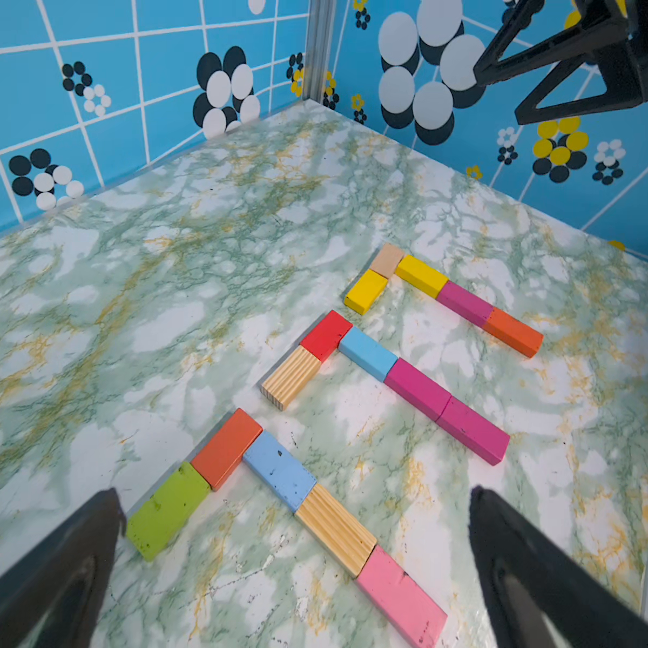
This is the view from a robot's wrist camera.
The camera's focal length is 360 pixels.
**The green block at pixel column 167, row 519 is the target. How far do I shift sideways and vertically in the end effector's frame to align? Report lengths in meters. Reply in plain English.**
The in-plane displacement from the gripper axis to the green block at pixel column 167, row 519 amounts to 0.091 m left and 0.173 m down.

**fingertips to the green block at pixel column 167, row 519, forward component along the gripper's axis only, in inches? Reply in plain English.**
The green block at pixel column 167, row 519 lies ahead of the gripper tips, along the gripper axis, by 4.5 in.

